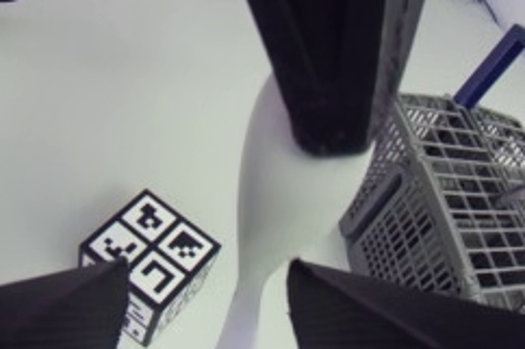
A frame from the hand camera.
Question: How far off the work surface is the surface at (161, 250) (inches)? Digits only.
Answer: 2.3

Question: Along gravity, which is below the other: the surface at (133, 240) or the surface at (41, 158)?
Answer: surface at (41, 158)

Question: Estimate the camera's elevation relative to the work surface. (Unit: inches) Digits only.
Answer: 11.9

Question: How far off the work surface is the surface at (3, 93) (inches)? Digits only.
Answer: 0.0

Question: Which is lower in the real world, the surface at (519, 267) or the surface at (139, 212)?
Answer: surface at (139, 212)

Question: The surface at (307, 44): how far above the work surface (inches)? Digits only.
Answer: 10.6

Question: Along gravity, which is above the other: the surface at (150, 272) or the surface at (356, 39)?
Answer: surface at (356, 39)

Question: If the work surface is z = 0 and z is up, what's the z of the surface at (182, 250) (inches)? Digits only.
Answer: 2.3

